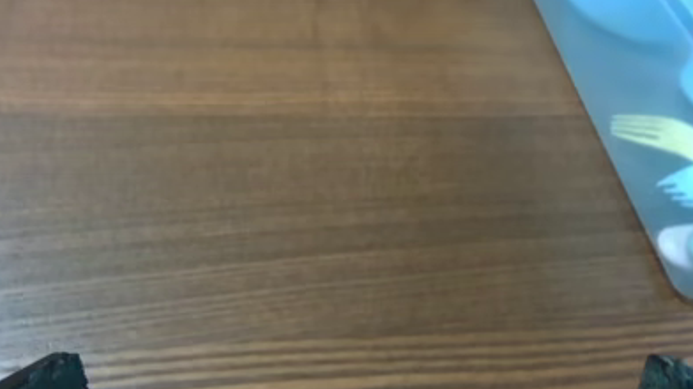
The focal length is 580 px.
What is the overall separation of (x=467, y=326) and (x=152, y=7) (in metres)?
0.240

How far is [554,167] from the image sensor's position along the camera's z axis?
295 mm

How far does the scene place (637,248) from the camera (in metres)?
0.271

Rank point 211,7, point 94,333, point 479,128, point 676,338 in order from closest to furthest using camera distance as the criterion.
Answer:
point 94,333, point 676,338, point 479,128, point 211,7

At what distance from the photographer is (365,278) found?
0.240m

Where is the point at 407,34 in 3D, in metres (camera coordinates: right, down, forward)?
(0.037, -0.096, 0.342)

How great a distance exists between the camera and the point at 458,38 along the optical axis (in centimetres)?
34.8

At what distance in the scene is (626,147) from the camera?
0.293 metres

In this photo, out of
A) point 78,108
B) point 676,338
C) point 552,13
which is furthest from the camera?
point 552,13

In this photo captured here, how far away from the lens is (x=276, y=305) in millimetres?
227

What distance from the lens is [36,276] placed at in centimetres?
22.0

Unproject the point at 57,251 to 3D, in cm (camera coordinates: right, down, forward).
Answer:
(-11.3, 2.2, 22.7)

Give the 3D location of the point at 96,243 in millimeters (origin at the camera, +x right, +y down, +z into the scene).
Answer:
(-100, 19, 232)

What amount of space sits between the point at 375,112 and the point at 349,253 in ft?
0.287

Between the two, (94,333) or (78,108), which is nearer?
(94,333)

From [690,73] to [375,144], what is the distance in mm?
144

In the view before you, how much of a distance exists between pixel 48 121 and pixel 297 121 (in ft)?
0.374

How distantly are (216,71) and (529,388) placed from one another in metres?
0.211

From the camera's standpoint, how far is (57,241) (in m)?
0.230

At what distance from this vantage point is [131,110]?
0.275m

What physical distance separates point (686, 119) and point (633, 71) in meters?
0.045

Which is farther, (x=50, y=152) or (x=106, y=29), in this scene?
(x=106, y=29)

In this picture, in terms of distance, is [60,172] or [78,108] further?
[78,108]
